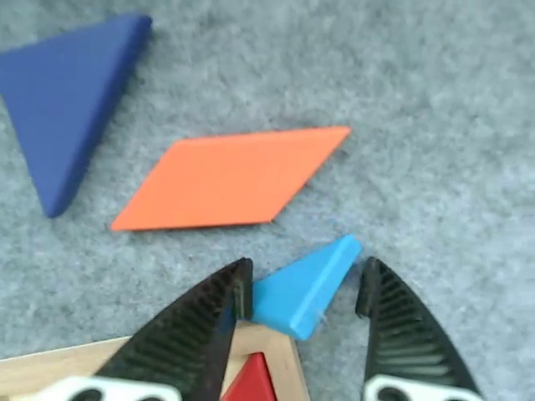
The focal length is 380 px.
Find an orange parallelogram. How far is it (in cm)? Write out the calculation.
Location: (211, 181)
Opposite edges: (227, 135), (234, 224)
Size in pixels = sqrt((234 - 227)^2 + (224 - 135)^2) = 89 px
Physical size: about 2.5 cm
Distance from the camera = focal length * physical size / size in pixels = 380 * 2.5 / 89 = 10.7 cm
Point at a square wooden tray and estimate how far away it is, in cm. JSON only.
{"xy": [25, 375], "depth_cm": 13.2}
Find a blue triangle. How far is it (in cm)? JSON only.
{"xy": [62, 83], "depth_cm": 10.1}
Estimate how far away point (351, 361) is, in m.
0.130
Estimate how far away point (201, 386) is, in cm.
7.7
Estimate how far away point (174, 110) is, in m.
0.112
